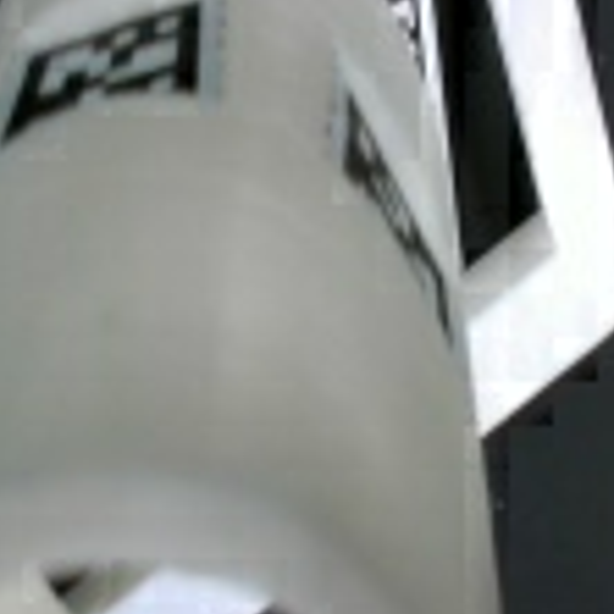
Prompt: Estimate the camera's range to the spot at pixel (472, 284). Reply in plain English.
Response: Approximately 26.3 cm.

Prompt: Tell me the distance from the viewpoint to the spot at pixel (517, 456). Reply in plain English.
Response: It's about 28.9 cm away.

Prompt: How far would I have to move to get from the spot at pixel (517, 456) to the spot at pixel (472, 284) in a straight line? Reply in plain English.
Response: Close to 4.6 cm.

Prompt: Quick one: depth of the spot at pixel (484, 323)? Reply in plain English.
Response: Close to 25.2 cm.

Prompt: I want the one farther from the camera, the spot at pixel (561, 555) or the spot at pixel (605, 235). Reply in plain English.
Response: The spot at pixel (561, 555) is deeper.

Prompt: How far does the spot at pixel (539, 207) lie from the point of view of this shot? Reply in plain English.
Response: Around 26.8 cm.

